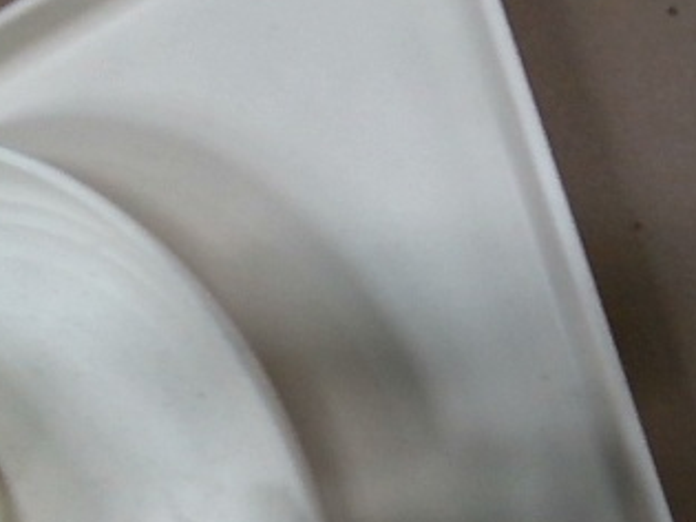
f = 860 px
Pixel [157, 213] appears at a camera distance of 7.0 inches.
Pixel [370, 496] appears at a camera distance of 6.5 inches.
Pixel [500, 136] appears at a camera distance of 6.0 inches.
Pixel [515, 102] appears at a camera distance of 5.7 inches.
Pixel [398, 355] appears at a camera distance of 6.3 inches.
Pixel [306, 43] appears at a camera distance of 6.5 inches.
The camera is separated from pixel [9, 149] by 7.1 inches.
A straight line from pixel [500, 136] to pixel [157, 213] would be 2.9 inches long.
